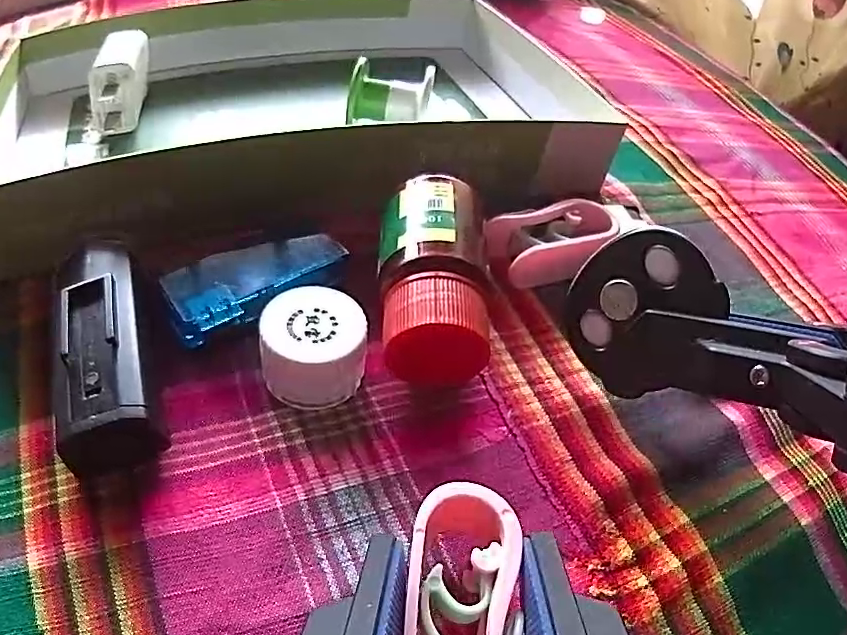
Input: At a constant speed, which of the red cap at (x=434, y=284) or the green spool would the camera reach later if heading straight for it?
[a] the red cap
[b] the green spool
Output: [b] the green spool
Input: Pushing the white plug adapter over toward the white-capped bottle at (x=314, y=344): right or left, camera view?
[a] right
[b] left
Output: [a] right
Input: If the black case at (x=99, y=354) were pushed to the right in the image, would it end up nearer the photo's centre?
[a] no
[b] yes
Output: [b] yes
Input: For an observer way out past the white plug adapter and the pink clip, facing the camera, which would be the background object, the white plug adapter or the pink clip?
[a] the pink clip
[b] the white plug adapter
Output: [a] the pink clip
Input: If a horizontal line sweeps down the photo from its top edge, which would it touch first, the white-capped bottle at (x=314, y=344) or the pink clip?
[a] the pink clip
[b] the white-capped bottle
Output: [b] the white-capped bottle
Input: To set a sponge in the opposite half of the image from the white plug adapter, should the robot put it in the left or right half?
[a] right
[b] left
Output: [a] right
